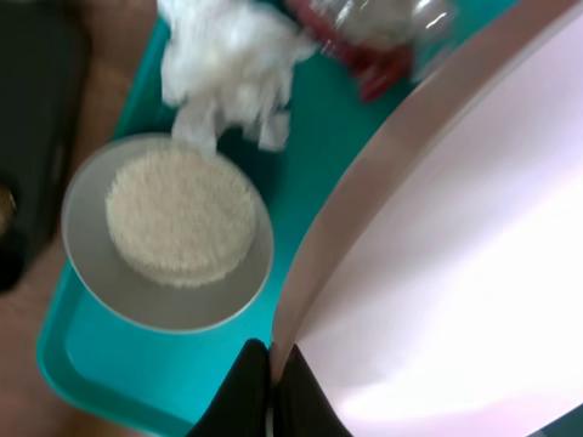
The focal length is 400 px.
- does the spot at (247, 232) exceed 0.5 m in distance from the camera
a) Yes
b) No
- b) No
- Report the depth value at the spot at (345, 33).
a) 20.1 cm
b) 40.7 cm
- a) 20.1 cm
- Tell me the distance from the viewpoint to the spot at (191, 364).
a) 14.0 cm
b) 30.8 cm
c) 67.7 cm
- b) 30.8 cm
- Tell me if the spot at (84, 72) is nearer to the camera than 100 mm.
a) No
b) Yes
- a) No
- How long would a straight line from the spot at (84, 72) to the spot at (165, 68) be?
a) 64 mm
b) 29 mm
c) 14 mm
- a) 64 mm
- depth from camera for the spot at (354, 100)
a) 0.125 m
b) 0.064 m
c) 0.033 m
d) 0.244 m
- d) 0.244 m
